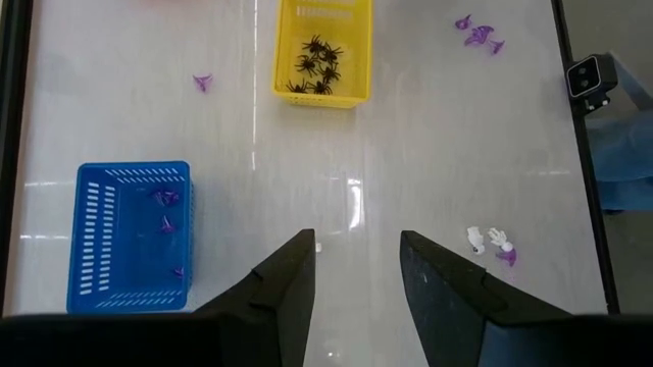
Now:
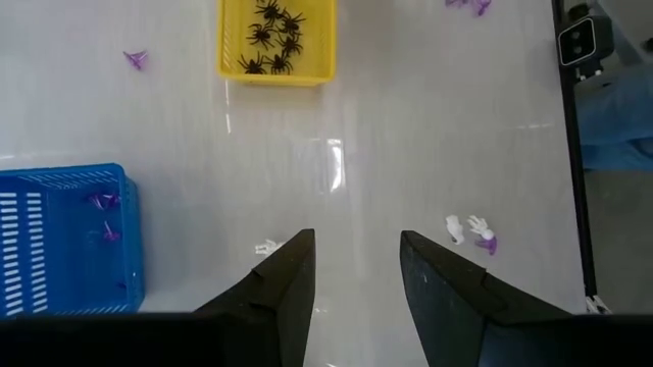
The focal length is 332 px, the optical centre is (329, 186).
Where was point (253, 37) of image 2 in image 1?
[300, 65]
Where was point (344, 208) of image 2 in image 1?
[373, 216]
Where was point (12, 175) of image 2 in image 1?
[101, 168]
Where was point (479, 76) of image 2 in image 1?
[495, 105]
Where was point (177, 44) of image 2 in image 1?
[236, 71]
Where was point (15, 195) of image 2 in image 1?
[98, 186]
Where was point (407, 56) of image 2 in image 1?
[431, 86]
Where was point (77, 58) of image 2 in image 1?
[155, 80]
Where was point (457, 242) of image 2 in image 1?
[478, 251]
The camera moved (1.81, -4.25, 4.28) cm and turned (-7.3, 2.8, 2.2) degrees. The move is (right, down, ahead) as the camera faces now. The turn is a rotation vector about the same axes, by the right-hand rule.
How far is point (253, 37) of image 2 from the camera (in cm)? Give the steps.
Match in image 1: (300, 65)
Lens distortion: small
With the camera's turn undone = (300, 65) rotated by (7.3, -2.8, -2.2) degrees = (276, 15)
Disparity in x = 276 − 253 = 23 px
Pixels from centre = 276 − 329 = -53 px
Depth = (focal length × move right − pixels from centre × move ahead) / disparity = (332 × 1.81 − (-53) × 4.28) / 23 = (600.92 − (-226.84)) / 23 = 827.76 / 23 = 36.0 cm
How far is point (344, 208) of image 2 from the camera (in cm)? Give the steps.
Match in image 1: (373, 216)
Lens distortion: small
With the camera's turn undone = (373, 216) rotated by (7.3, -2.8, -2.2) degrees = (357, 172)
Disparity in y = 172 − 208 = -36 px
Pixels from centre = 172 − 186 = -14 px
Depth = (focal length × move down − pixels from centre × move ahead) / disparity = (332 × (-4.25) − (-14) × 4.28) / (-36) = (-1411 − (-59.92)) / (-36) = -1351.08 / (-36) = 37.5 cm
